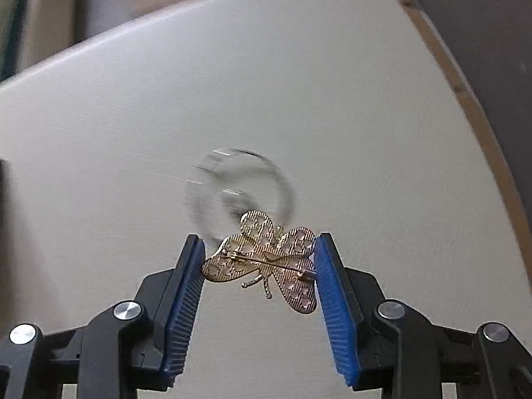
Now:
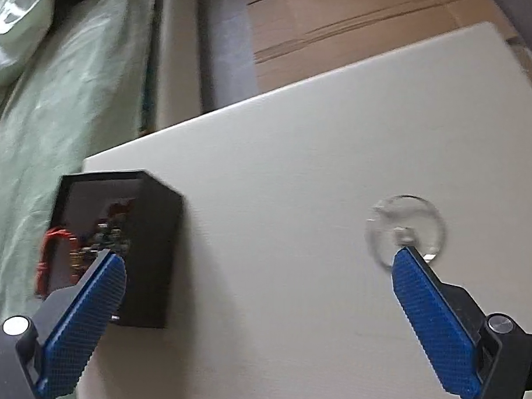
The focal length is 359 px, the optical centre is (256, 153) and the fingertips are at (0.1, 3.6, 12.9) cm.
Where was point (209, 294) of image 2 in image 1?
[27, 272]
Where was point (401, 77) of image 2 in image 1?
[255, 12]
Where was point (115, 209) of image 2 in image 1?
out of view
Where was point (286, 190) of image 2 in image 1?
[105, 147]
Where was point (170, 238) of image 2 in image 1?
out of view
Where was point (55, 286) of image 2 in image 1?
out of view
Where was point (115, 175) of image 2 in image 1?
out of view
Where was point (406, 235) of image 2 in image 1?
[239, 201]
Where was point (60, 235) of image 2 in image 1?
out of view
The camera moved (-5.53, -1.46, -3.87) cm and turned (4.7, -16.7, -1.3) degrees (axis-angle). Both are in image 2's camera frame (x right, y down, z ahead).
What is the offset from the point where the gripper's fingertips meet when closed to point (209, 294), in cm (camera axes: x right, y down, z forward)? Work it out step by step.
In image 1: (27, 272)
Lens distortion: too large to triangulate
Estimated depth ≈ 25.8 cm
Right of the camera ≈ -3.6 cm
Down from the camera ≈ 10.8 cm
Offset = (right, down, depth) - fingertips = (-3.6, 10.8, 25.8) - (0.1, 3.6, 12.9) = (-3.7, 7.2, 12.9) cm
Between the fingers? no
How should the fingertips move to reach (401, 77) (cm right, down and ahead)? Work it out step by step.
In image 1: (255, 12)
Lens distortion: too large to triangulate
Estimated depth ≈ 27.1 cm
Right of the camera ≈ 11.8 cm
Down from the camera ≈ -6.3 cm
Offset = (right, down, depth) - fingertips = (11.8, -6.3, 27.1) - (0.1, 3.6, 12.9) = (11.7, -9.9, 14.2) cm
Between the fingers? no
